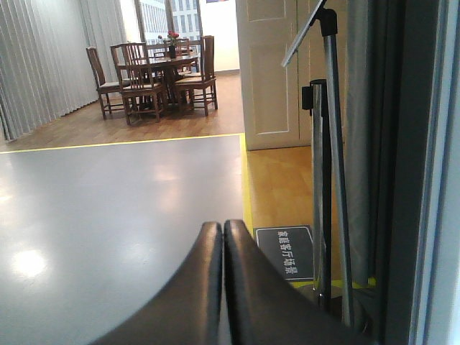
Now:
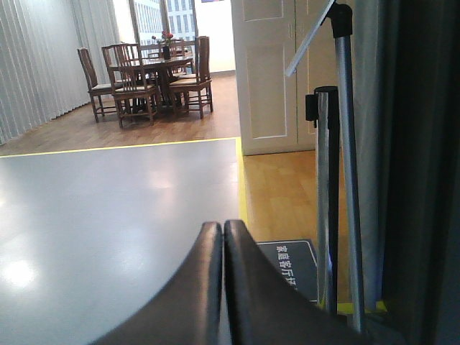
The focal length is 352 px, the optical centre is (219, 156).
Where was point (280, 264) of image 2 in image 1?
[281, 247]
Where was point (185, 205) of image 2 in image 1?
[192, 195]
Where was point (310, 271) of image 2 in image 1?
[309, 253]
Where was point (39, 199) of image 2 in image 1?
[53, 190]
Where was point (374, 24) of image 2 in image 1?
[363, 24]
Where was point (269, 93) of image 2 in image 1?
[272, 90]
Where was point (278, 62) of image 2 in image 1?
[280, 61]
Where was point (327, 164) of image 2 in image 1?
[321, 149]
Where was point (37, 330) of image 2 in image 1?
[57, 304]
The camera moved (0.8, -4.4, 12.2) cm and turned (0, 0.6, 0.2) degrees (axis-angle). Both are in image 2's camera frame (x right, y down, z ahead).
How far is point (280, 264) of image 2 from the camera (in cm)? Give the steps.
In image 1: (281, 247)
Lens distortion: small
Corrected for the turn = (281, 247) rotated by (0, -0.6, -0.2) degrees = (278, 247)
Disparity in y = 247 - 264 = -17 px
Pixels from centre = 247 - 156 = 91 px
Depth = (focal length * move down - pixels from centre * move ahead) / disparity = (352 * (-4.4) - 91 * 12.2) / (-17) = (-1548.8 - 1110.2) / (-17) = -2659 / (-17) = 156.4 cm
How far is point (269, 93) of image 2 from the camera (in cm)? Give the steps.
In image 1: (272, 90)
Lens distortion: small
Corrected for the turn = (272, 90) rotated by (0, -0.6, -0.2) degrees = (268, 90)
Disparity in y = 90 - 93 = -3 px, too small to triangulate
Depth by eye: about 278.8 cm
